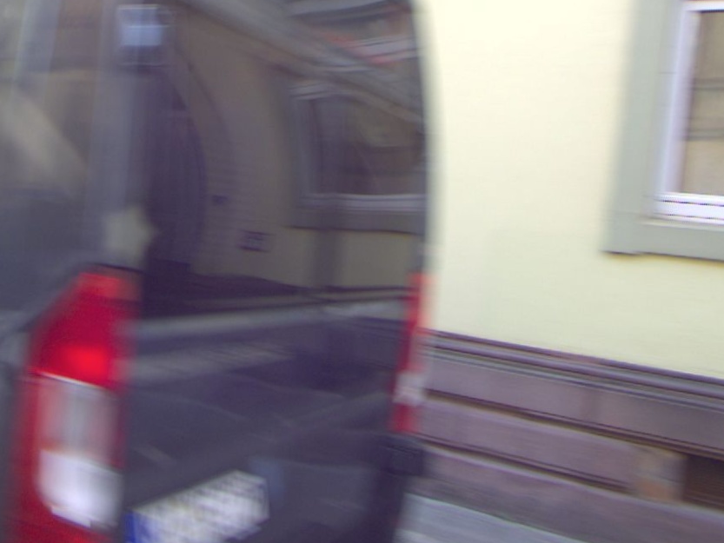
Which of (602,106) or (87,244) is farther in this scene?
(602,106)

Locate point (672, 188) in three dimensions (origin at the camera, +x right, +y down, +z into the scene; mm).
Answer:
(1721, -459, 5182)

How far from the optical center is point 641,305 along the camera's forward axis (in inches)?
199

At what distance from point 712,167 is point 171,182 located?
458 centimetres

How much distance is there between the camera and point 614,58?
516 centimetres

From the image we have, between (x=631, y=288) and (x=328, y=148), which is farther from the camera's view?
(x=631, y=288)

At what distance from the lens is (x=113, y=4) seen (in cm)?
140

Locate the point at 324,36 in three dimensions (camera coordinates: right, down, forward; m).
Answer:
(-0.11, -0.62, 2.34)

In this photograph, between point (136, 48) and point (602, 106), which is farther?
point (602, 106)

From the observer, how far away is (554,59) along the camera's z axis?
529 cm

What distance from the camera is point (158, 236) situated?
1.69 metres

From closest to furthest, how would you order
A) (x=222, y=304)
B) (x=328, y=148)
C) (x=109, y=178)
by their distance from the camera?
(x=109, y=178), (x=222, y=304), (x=328, y=148)

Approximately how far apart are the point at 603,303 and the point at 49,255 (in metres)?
4.04

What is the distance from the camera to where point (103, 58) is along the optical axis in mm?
1445

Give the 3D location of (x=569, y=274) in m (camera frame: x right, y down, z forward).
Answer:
(1.17, 0.01, 5.21)

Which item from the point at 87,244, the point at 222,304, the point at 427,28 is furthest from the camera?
the point at 427,28

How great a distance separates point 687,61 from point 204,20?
401cm

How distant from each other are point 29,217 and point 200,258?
468 mm

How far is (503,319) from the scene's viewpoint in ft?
17.5

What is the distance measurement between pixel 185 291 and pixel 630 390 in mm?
3649

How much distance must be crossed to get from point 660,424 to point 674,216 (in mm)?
1132

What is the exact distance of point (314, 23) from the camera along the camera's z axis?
2.30 m

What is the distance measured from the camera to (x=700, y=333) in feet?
16.2
